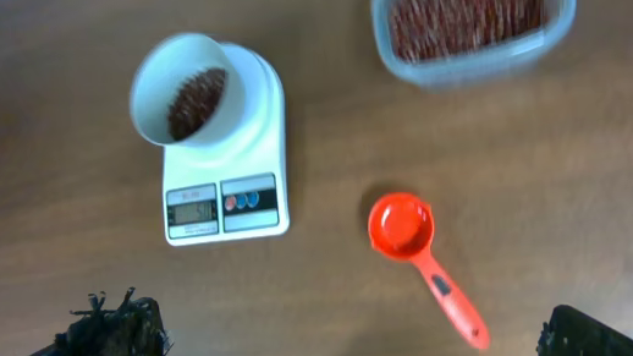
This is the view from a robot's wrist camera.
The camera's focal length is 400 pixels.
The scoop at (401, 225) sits 27.7 centimeters from the gripper's fingertips.
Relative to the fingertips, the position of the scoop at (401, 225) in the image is higher.
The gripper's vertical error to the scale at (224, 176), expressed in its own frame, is 10.9 centimeters down.
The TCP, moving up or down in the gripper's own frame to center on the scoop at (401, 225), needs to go 12.3 centimeters down.
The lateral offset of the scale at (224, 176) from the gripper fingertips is 14.9 centimeters to the left.
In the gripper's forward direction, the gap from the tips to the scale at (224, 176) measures 32.1 centimeters.
